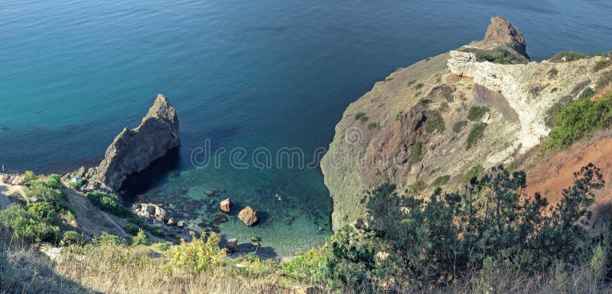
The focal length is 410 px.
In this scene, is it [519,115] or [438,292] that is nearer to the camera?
[438,292]

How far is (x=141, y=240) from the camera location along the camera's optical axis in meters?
34.8

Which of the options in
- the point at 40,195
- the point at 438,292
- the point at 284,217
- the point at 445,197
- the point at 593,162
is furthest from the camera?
the point at 284,217

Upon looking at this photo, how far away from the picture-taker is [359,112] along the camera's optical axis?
66500 millimetres

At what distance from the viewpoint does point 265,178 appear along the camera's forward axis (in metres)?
60.6

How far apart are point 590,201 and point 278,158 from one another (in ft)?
171

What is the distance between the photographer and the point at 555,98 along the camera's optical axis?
1610 inches

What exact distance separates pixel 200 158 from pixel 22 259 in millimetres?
52895

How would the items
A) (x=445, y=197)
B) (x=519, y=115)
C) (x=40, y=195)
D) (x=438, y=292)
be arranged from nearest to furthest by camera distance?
(x=438, y=292) < (x=445, y=197) < (x=40, y=195) < (x=519, y=115)

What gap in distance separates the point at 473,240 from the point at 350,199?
4012cm

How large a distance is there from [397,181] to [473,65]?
18.1 m

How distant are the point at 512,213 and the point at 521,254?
1.79 m

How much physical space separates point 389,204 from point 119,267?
35.0 feet

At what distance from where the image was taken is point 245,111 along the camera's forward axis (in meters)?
78.1

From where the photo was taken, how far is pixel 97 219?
130 feet

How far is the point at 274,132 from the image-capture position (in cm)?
7194

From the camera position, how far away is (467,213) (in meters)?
15.9

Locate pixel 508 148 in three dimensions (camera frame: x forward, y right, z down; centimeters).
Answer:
(4262, 2112, 12)

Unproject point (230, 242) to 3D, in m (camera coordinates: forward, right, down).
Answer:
(47.38, -8.74, 11.05)

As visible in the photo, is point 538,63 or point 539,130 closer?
point 539,130

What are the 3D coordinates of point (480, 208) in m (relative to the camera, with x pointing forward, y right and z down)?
(16.53, 7.04, 2.49)

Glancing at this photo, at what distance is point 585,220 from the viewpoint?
69.4ft

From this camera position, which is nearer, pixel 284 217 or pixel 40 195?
pixel 40 195
